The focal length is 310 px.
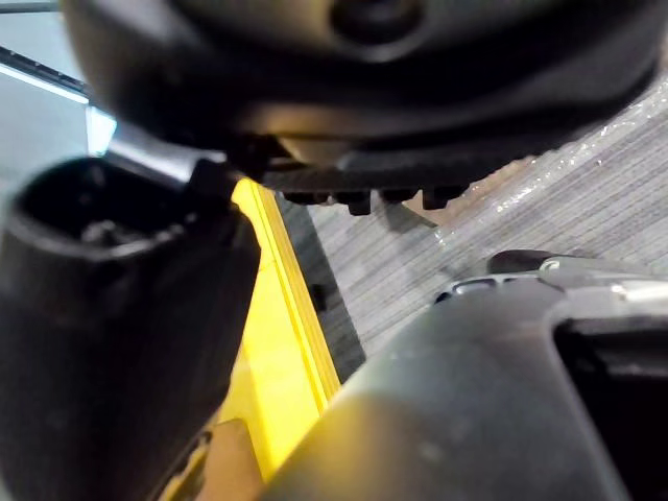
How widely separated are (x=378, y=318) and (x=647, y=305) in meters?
0.669

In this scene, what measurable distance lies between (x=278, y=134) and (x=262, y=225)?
61.8cm

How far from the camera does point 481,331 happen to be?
76 millimetres

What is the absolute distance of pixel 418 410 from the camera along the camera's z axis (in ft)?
0.203

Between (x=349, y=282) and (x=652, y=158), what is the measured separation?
23.02 inches

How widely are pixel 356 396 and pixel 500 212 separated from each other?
1.994 ft

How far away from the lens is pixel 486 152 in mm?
61

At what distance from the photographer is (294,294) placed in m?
0.614

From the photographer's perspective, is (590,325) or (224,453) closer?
(590,325)

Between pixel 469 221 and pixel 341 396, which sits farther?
pixel 469 221

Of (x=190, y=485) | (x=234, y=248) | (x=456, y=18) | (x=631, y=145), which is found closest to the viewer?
(x=456, y=18)

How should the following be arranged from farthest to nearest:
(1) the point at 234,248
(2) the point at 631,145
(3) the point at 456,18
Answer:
(2) the point at 631,145, (1) the point at 234,248, (3) the point at 456,18

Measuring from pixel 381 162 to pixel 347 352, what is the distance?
73.9 cm

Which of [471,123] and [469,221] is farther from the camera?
[469,221]

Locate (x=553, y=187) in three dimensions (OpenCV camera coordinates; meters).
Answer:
(0.365, -0.123, 0.545)

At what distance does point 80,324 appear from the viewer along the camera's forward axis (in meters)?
0.047

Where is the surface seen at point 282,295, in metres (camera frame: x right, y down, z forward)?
(-0.111, 0.070, 0.593)

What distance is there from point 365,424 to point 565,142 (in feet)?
0.216

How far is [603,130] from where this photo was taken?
50.8cm

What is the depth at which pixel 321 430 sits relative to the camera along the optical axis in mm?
66

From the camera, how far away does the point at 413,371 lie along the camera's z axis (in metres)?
0.073

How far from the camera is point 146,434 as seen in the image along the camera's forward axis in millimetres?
59

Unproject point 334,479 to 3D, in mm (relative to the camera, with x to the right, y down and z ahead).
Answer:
(-1, 37, 54)
